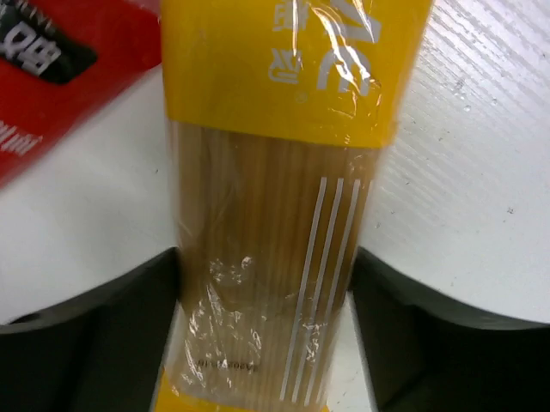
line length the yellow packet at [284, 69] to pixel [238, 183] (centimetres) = 4
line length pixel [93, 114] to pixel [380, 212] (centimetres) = 12
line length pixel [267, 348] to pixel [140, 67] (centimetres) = 11
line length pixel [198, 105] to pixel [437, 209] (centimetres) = 10
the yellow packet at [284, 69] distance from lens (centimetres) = 9
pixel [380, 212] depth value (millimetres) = 139
